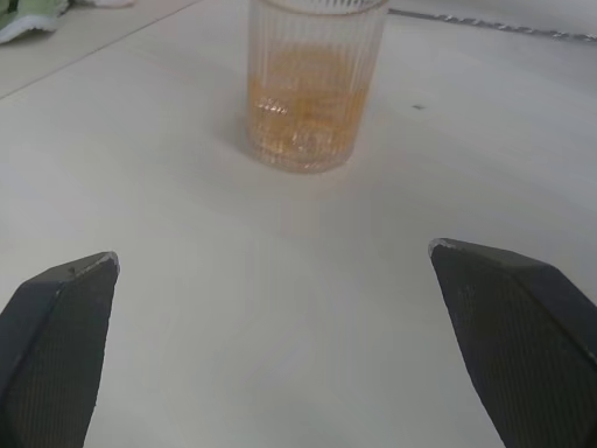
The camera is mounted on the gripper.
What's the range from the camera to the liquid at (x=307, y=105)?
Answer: It's about 0.239 m away.
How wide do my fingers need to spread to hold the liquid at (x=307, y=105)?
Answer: Just about 0.063 m.
